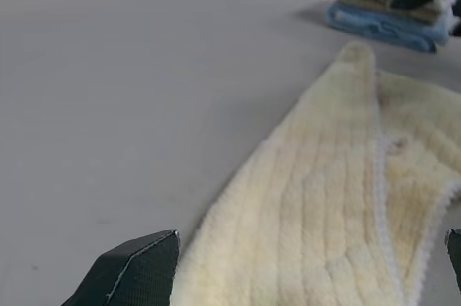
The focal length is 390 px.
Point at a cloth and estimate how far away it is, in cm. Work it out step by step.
Location: (404, 31)
Endpoints: (326, 19), (448, 36)
Apparent span = √((448 - 326)² + (36 - 19)²) = 123 px
Actual span ≈ 16.4 cm
Distance from the camera = focal length × actual span / apparent span = 390 × 16.4 / 123 = 52.0 cm
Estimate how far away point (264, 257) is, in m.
0.197
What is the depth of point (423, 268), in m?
0.215
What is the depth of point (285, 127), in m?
0.305
